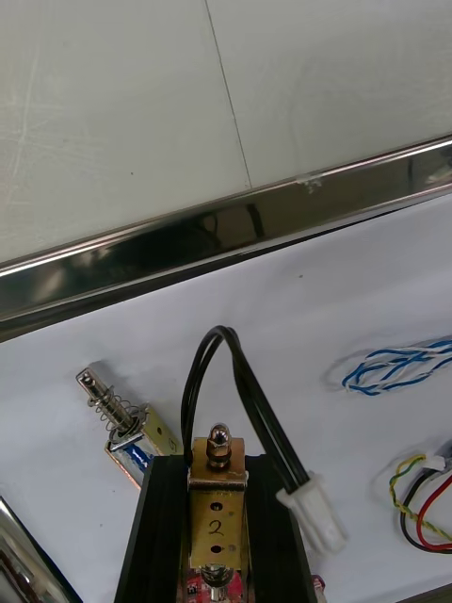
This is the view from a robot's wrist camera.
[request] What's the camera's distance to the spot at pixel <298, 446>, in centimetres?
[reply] It's 14 centimetres away.
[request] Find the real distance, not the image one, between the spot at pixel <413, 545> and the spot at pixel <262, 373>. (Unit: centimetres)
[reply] Around 13 centimetres.
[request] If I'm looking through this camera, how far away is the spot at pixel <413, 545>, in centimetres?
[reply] 17 centimetres.
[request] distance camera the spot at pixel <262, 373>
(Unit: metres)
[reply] Its depth is about 0.13 metres.
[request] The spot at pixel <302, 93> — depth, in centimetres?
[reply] It's roughly 10 centimetres from the lens.
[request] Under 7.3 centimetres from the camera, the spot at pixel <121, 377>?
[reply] No.
